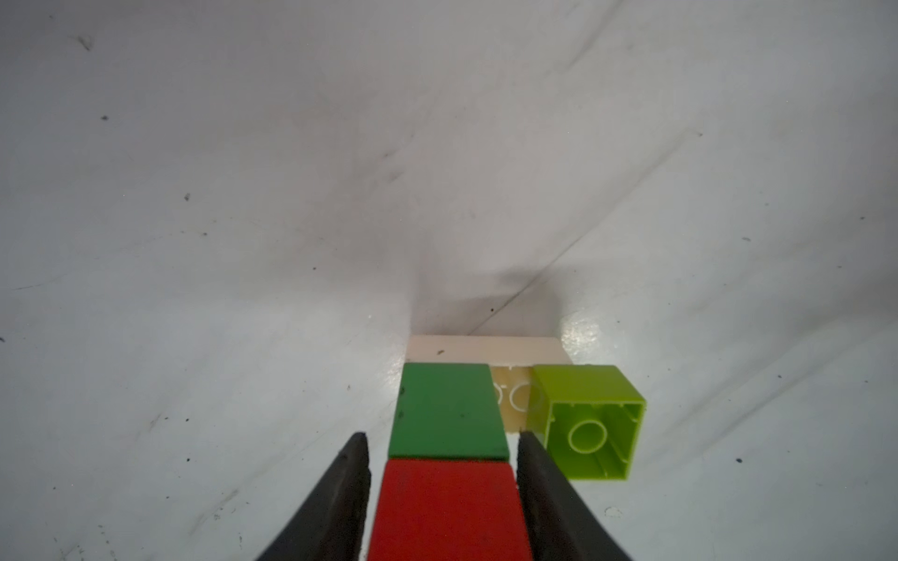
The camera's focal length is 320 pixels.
What is the dark green brick @ [447, 413]'s position relative to the fingertips, in the tool frame, in centimetres? Positive means left and up and forward.
=> [-0.1, 1.4, 0.2]
What is the lime brick @ [587, 417]'s position relative to the fingertips, in the tool frame, in centimetres? Positive means left and up and forward.
=> [-4.5, 0.6, 0.7]
In this image, how far are the gripper's fingertips from the red brick @ [447, 509], in centimetres?
=> 3.0
